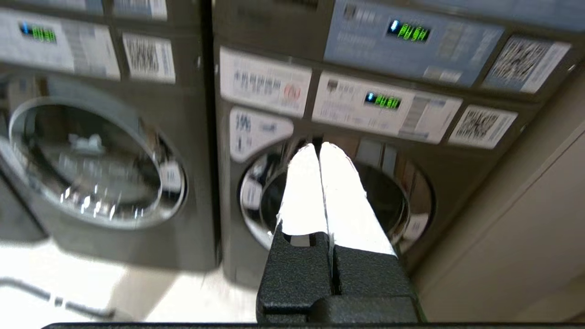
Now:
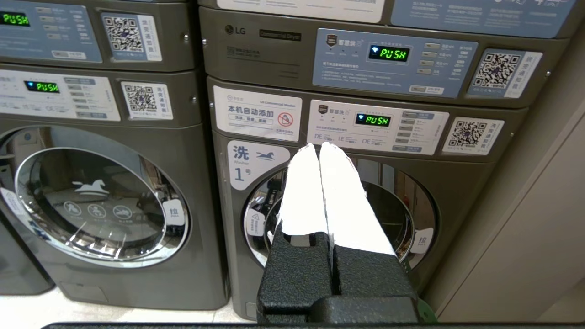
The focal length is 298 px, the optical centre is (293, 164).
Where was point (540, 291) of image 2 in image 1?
[522, 284]
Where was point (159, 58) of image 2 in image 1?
[164, 13]
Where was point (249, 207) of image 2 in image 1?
[247, 177]
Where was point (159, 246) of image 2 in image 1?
[154, 208]
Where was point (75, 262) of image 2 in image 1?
[69, 217]
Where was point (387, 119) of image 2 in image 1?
[397, 101]
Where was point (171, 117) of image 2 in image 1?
[173, 78]
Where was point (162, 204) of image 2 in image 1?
[158, 166]
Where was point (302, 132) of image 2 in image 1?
[308, 107]
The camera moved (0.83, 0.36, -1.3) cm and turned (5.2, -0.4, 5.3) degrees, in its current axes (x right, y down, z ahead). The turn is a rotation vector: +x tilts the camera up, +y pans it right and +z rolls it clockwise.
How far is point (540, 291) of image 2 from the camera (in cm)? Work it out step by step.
Same point in image 1: (522, 284)
Lens distortion: small
With the camera's turn undone = (522, 284) rotated by (-5.2, 0.4, -5.3) degrees = (546, 294)
Parallax in x = 546 - 540 = 6 px, too small to triangulate
Estimated depth ~ 90.0 cm
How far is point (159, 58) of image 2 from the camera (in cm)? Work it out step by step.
Same point in image 1: (164, 13)
Lens distortion: small
With the camera's turn undone = (164, 13) rotated by (-5.2, 0.4, -5.3) degrees = (160, 58)
Parallax in x = 160 - 159 = 1 px, too small to triangulate
Estimated depth ~ 61.1 cm
